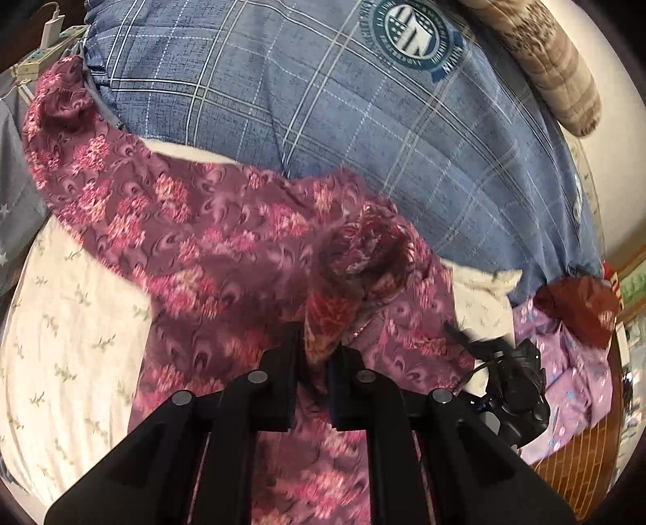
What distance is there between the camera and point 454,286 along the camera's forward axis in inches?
15.25

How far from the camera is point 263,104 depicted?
0.913 ft

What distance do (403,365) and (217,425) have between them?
230 millimetres

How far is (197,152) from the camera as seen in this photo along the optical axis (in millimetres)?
282

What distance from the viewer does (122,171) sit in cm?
20.1

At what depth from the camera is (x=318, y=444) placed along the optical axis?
0.169 metres

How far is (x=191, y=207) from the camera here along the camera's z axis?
22.5 cm

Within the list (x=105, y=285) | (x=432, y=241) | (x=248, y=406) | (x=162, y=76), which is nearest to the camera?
(x=248, y=406)

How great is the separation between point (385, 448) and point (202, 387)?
0.155 meters

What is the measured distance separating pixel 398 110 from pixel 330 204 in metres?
0.174

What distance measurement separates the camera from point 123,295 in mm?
170

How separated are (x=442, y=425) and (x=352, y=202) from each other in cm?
28.6

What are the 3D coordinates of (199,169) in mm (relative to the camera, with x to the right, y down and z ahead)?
(-128, -108, 245)

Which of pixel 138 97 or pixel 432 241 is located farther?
pixel 432 241

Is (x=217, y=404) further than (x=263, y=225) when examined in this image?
No

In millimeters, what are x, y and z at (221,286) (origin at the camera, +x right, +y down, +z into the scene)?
(-76, 17, 198)

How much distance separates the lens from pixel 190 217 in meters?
0.219
